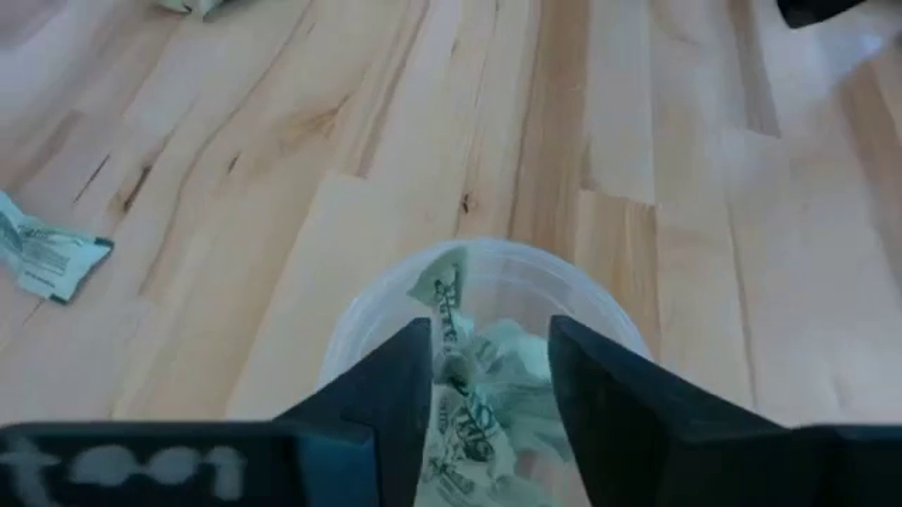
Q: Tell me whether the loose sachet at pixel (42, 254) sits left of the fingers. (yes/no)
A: Yes.
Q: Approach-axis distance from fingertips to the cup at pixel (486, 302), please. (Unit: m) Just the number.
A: 0.064
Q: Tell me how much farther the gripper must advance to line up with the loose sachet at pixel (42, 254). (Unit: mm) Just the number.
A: 79
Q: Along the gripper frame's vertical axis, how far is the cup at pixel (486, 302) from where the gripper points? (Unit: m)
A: down by 0.021
